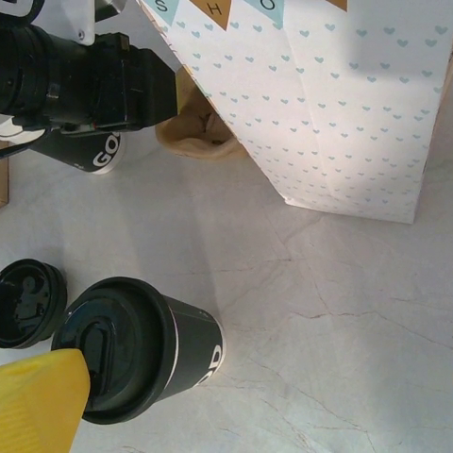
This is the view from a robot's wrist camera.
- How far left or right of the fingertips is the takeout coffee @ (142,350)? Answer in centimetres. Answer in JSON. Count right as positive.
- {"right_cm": -7.2}
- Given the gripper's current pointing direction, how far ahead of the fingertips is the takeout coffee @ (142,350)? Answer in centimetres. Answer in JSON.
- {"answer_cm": 9.2}
